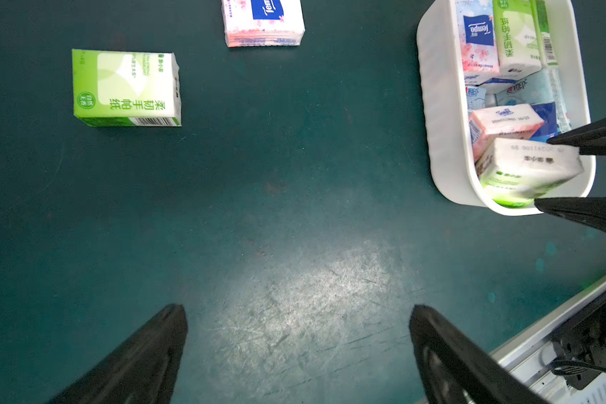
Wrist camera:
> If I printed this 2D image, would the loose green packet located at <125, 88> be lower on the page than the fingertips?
No
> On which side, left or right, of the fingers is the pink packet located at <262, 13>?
Left
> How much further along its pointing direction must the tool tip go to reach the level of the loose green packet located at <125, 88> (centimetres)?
13.7 centimetres
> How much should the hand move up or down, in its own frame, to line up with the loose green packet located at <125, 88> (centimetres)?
Up by 6.7 centimetres
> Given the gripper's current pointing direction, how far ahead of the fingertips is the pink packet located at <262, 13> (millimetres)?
196 millimetres
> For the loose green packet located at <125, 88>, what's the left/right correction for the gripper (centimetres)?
Left by 13.6 centimetres
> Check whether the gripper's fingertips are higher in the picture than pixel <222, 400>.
Yes
